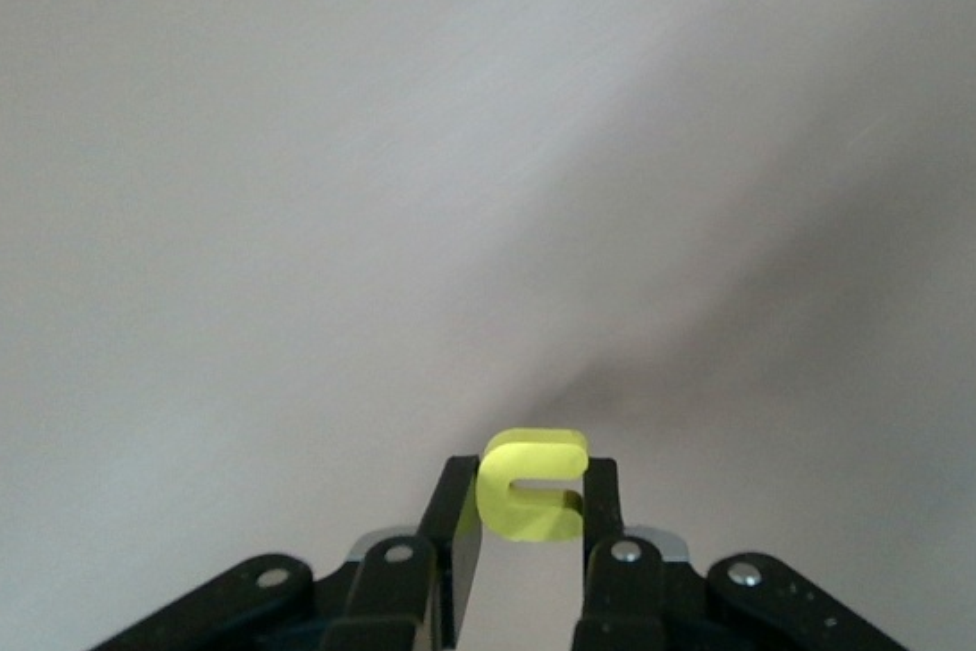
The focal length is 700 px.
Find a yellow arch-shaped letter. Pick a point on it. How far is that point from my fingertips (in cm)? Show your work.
Where the fingertips would meet: at (528, 497), depth ≈ 16.4 cm
Yellow arch-shaped letter: at (526, 456), depth ≈ 14.6 cm
Forward = object depth - fingertip depth = 14.6 - 16.4 = -1.8 cm
Right of the fingertips ≈ 0.1 cm
Down from the fingertips ≈ -1.5 cm
Total distance = √(forward² + right² + down²) = √((-1.8)² + 0.1² + (-1.5)²) = 2.3 cm
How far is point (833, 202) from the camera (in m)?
0.203
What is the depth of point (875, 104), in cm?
19.8
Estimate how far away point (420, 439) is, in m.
0.224
